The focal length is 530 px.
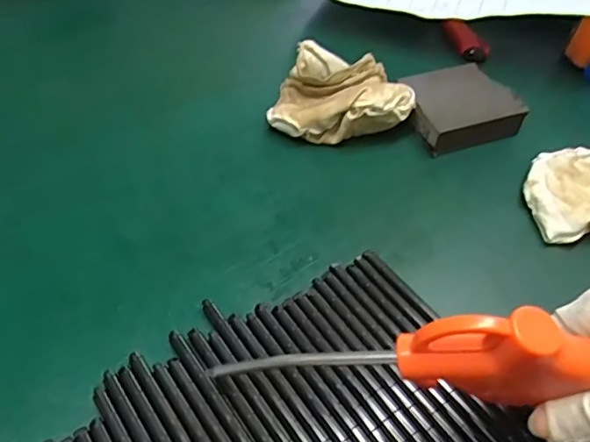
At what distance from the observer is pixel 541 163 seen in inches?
15.41

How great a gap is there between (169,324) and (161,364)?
0.025 meters

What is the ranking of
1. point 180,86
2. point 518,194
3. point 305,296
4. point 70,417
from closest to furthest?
1. point 70,417
2. point 305,296
3. point 518,194
4. point 180,86

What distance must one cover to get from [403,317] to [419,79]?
0.727 feet

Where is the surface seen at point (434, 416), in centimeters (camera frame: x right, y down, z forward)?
(7.3, 10.2, 27.6)

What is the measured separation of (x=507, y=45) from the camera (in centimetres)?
52.0

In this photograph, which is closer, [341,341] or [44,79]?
[341,341]

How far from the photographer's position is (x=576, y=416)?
21.1 centimetres

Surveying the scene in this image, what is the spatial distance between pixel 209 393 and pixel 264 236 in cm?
11.4

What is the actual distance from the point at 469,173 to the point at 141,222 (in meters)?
0.245

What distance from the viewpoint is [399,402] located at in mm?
278

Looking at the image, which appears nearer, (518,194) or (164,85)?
(518,194)

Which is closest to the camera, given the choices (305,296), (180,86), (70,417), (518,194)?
(70,417)

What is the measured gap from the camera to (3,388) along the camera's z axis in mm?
283

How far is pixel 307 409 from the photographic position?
0.903 feet

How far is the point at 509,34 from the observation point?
52.3cm

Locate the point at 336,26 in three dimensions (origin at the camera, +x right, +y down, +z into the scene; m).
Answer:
(0.043, -0.201, 0.546)

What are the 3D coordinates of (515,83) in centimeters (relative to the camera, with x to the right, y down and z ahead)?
(21.7, -13.5, 51.9)

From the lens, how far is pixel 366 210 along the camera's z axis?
37.2 centimetres

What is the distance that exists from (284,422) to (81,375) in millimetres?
113

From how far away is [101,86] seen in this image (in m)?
0.501

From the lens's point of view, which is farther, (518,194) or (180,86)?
(180,86)

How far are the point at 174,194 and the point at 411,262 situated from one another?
170 millimetres
